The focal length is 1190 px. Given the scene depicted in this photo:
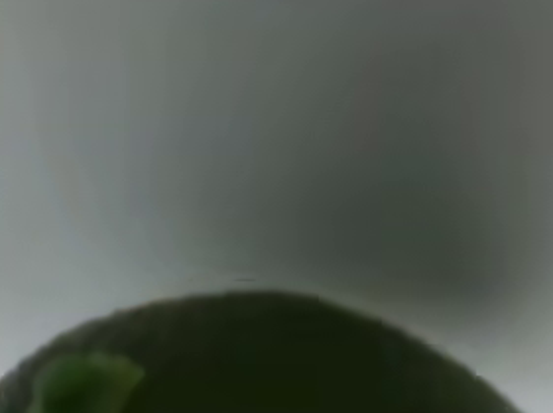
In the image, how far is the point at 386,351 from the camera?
9.2 cm

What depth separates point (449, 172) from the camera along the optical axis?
0.123 metres

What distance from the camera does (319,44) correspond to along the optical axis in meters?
0.112

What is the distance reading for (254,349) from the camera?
0.290 ft

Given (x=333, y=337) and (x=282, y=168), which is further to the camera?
(x=282, y=168)

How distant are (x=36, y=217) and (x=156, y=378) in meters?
0.050

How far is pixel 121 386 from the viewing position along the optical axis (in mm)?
84

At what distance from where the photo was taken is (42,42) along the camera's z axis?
4.45 inches

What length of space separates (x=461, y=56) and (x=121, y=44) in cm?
3.2

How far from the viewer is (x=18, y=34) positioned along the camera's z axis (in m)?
0.113

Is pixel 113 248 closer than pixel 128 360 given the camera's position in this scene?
No

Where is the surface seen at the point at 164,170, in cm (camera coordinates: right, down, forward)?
(-1.2, -0.4, 12.4)

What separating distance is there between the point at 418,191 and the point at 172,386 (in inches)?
1.90

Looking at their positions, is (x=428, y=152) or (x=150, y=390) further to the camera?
(x=428, y=152)

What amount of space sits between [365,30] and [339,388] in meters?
0.038

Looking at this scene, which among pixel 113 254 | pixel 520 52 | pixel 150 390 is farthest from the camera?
pixel 113 254

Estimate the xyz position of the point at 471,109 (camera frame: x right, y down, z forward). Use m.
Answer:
(0.019, -0.009, 0.116)

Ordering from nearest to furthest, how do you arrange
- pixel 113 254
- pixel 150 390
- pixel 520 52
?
pixel 150 390 < pixel 520 52 < pixel 113 254

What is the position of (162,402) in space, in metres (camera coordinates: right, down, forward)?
(-0.008, 0.014, 0.083)

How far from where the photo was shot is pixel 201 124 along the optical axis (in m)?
0.120

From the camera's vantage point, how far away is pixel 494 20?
0.109m

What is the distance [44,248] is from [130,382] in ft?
0.172
